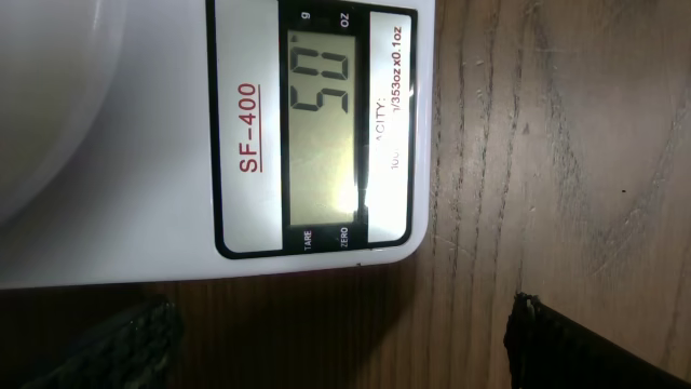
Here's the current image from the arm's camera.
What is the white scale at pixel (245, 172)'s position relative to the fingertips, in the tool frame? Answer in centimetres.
3 centimetres left, 4 centimetres up, 1 centimetre forward

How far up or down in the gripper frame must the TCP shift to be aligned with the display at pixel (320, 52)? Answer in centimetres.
7 centimetres up

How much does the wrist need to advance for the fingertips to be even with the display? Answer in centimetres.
About 3 centimetres

